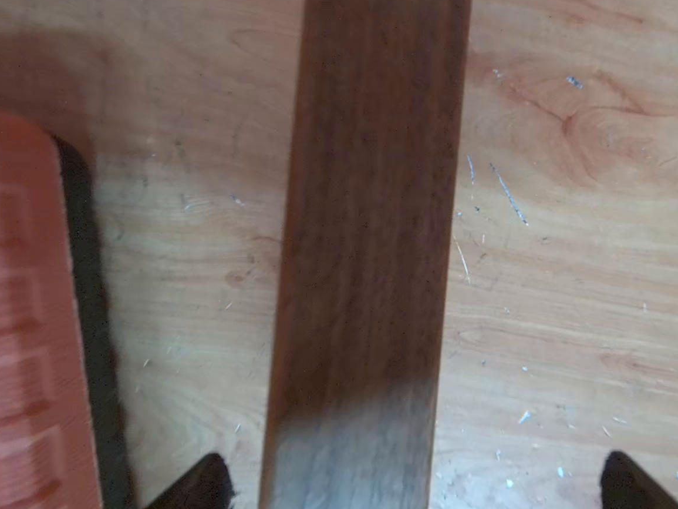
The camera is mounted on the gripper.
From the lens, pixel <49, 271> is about 16.4 centimeters away.
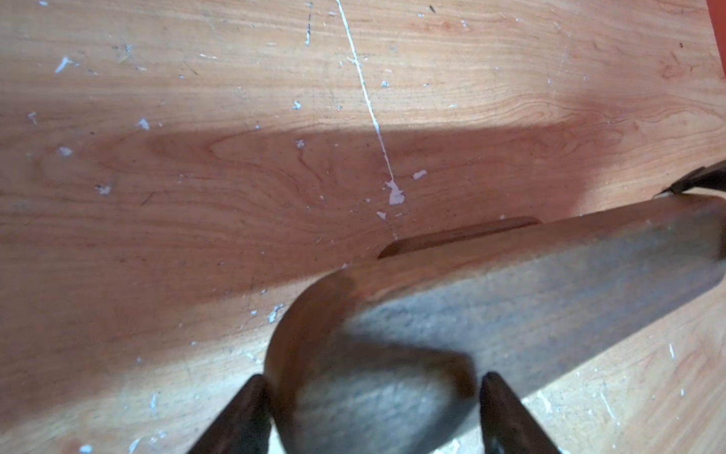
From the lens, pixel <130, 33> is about 13.8 centimeters away.
